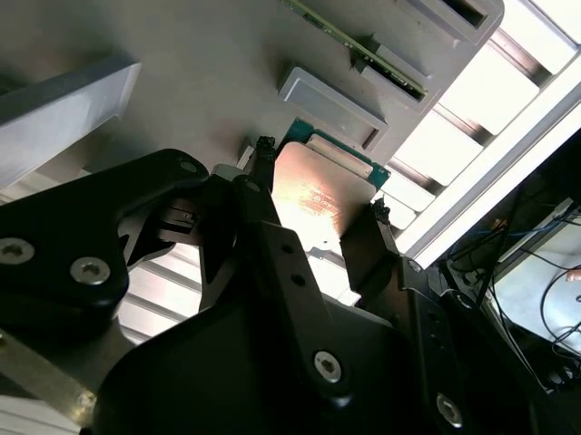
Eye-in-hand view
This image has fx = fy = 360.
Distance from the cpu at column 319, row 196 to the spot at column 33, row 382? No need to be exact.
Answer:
roughly 11 centimetres
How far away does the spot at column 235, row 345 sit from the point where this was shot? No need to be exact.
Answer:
roughly 7 centimetres
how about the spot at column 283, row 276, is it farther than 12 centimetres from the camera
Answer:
no
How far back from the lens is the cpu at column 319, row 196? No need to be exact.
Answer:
roughly 15 centimetres
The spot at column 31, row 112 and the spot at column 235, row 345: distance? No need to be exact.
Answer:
roughly 10 centimetres
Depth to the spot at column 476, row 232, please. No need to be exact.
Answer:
roughly 126 centimetres
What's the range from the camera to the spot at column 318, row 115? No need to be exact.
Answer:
roughly 18 centimetres
